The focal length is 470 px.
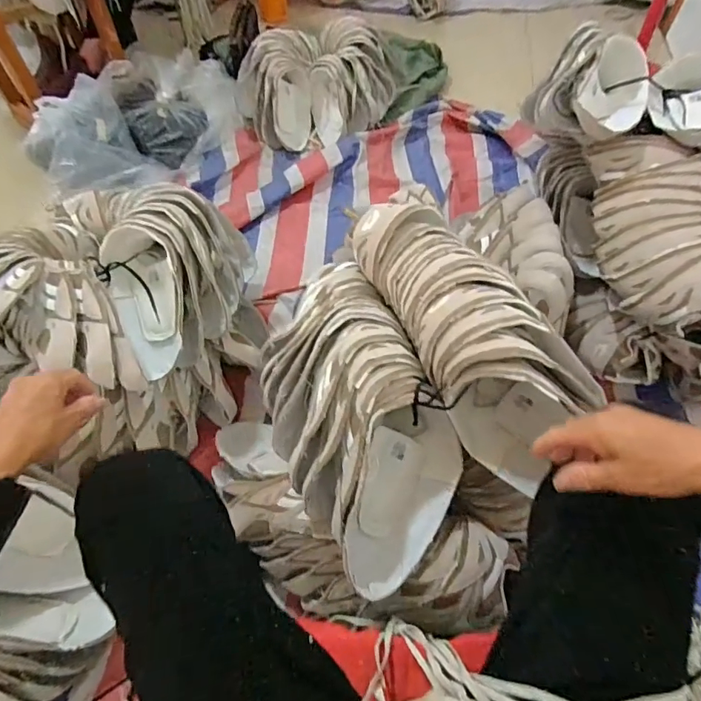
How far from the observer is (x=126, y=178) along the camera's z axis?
116.2cm

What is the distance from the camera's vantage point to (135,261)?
0.80 metres

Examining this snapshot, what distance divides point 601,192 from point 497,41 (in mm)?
1193

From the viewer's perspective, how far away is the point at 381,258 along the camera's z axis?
70.1cm

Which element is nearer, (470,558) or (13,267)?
(470,558)

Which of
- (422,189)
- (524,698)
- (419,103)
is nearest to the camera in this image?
(524,698)

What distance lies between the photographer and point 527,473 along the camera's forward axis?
0.59 metres

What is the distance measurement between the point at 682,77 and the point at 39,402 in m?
1.17

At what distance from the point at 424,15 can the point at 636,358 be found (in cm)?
149.8

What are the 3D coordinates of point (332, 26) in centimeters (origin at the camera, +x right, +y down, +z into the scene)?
(-5.2, -93.0, 135.3)

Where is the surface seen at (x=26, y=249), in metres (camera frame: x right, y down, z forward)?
(-0.532, -0.166, 0.761)

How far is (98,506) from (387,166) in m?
1.09

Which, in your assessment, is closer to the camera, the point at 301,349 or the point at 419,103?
the point at 301,349

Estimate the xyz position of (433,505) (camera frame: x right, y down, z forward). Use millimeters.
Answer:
(111, 205, 619)

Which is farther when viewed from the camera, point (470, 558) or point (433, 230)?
point (433, 230)

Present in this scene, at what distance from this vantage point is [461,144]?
1313mm

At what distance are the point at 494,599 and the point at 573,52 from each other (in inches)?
36.20

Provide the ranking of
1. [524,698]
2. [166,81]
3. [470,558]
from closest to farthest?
[524,698] → [470,558] → [166,81]

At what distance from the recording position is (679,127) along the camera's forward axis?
839 millimetres

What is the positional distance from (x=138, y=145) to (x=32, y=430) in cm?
105.7

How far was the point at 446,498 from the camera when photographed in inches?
24.38

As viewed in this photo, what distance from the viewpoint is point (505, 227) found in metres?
0.91

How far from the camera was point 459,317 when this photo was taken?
0.59m
